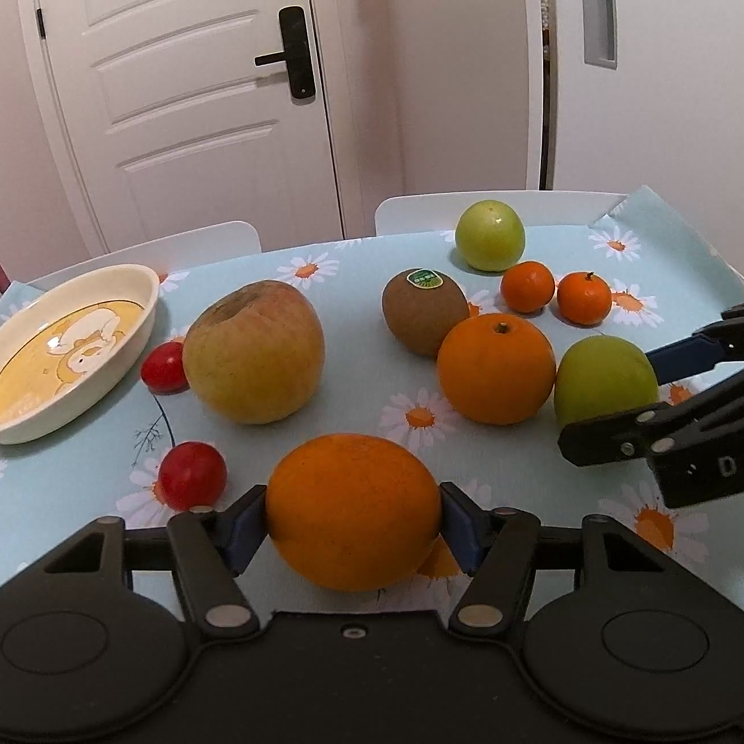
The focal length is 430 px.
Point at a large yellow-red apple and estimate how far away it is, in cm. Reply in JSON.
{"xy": [253, 355], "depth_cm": 17.8}
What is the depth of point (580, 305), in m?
0.24
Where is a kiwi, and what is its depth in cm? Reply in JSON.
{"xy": [422, 303], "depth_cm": 22.6}
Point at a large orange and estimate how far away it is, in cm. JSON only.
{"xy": [352, 507], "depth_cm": 11.8}
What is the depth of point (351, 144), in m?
1.04
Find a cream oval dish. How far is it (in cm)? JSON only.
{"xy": [66, 349], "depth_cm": 29.2}
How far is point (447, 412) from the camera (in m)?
0.21
